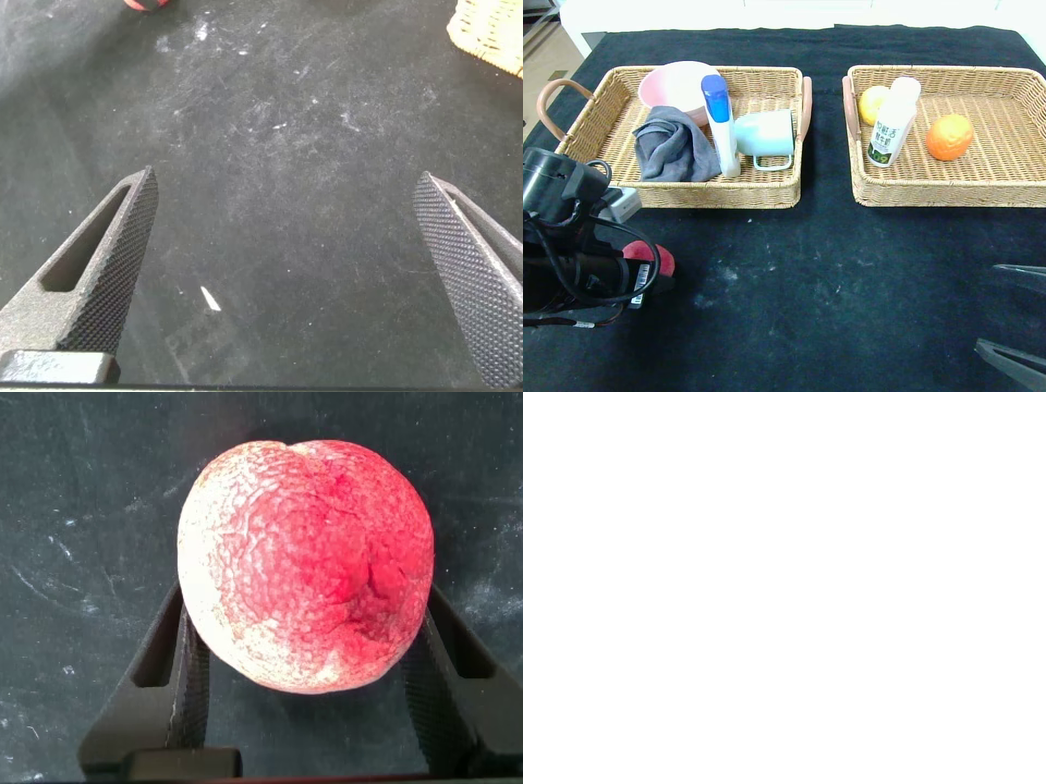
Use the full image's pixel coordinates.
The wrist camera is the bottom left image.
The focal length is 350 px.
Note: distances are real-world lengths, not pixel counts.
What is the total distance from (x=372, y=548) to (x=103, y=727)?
6.3 cm

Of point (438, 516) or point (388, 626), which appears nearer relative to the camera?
point (388, 626)

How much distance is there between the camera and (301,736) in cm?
16.7

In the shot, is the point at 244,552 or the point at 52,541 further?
the point at 52,541

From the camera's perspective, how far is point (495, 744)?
62 mm

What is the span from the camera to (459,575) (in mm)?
133

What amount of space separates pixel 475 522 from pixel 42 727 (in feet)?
0.673

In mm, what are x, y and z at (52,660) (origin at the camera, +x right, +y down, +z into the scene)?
(-89, 31, 151)

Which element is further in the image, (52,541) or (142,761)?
(52,541)

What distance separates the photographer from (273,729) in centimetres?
16.5

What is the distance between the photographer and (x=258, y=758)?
0.173m

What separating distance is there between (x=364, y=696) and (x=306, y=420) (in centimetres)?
11.6

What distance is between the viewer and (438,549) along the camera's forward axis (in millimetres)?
129

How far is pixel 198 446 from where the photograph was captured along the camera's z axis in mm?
115

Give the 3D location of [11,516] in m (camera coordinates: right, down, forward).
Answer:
(-0.089, -0.025, 0.126)

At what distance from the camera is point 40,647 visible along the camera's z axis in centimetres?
14.8

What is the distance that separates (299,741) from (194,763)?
0.393 feet
